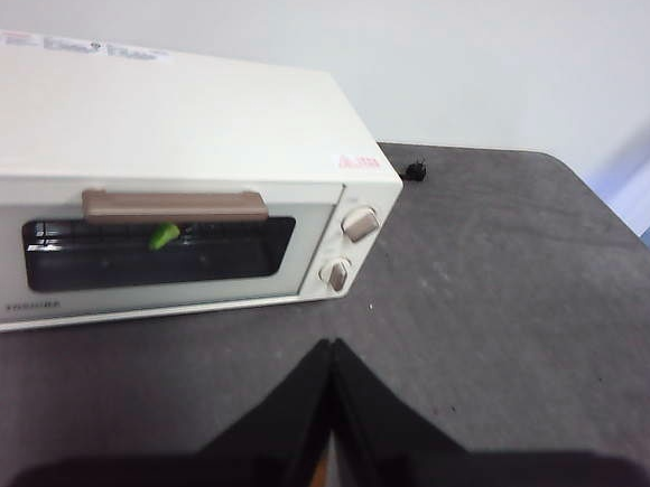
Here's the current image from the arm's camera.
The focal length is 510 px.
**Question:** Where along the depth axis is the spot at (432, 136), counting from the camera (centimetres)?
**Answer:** 100.7 centimetres, roughly.

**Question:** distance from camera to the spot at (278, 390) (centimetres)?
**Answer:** Roughly 9.9 centimetres from the viewpoint.

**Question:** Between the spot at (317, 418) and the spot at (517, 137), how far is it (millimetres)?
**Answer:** It's about 1113 millimetres.

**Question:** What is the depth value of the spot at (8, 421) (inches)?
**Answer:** Looks like 16.6 inches.

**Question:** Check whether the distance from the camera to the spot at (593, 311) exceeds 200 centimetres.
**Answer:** no

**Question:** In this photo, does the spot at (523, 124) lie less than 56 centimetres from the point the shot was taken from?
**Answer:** no

